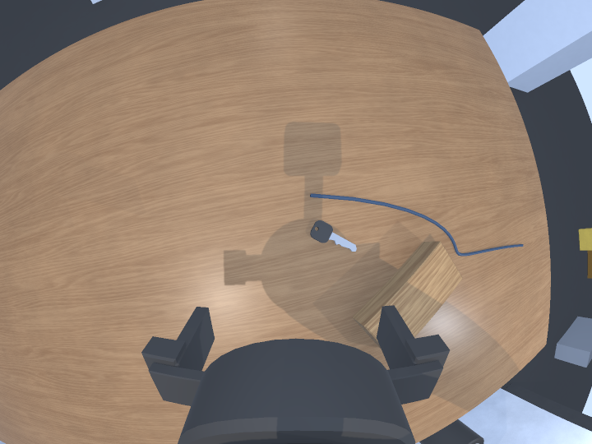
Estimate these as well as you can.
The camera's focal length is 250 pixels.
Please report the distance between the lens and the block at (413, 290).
22.3 centimetres
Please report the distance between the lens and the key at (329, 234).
24.5 centimetres
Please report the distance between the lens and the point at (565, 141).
130.3 centimetres
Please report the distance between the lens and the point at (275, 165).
24.5 centimetres
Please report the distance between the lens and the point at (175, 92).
23.4 centimetres
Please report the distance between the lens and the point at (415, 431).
24.8 centimetres
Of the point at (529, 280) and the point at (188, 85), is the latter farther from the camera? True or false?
false
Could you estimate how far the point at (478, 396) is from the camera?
26.9 centimetres
